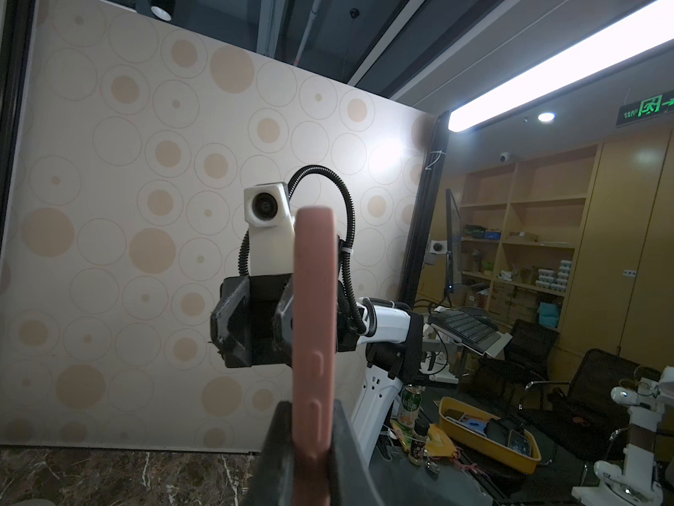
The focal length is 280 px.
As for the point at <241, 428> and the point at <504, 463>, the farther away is the point at <504, 463>.
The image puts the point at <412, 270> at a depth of 848 millimeters.
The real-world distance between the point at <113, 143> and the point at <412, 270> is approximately 824 millimeters.
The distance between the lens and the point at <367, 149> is 804 millimeters.
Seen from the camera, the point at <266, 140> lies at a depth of 714 millimeters.
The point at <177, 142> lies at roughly 650 millimeters from the camera.
